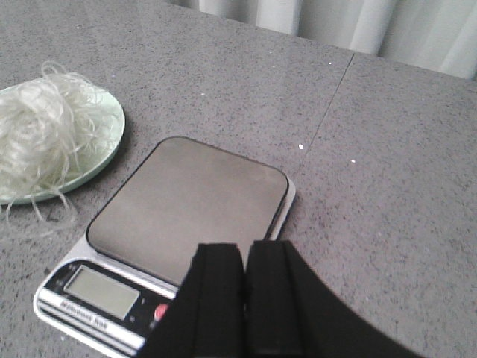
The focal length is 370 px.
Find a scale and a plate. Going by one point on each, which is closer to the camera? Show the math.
Scale: pixel (194, 193), depth ≈ 32.5 cm
Plate: pixel (93, 163), depth ≈ 36.8 cm
Depths: 32.5 < 36.8
Closer: scale
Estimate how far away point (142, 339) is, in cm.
25.7
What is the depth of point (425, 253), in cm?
33.6
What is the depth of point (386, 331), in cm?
28.8
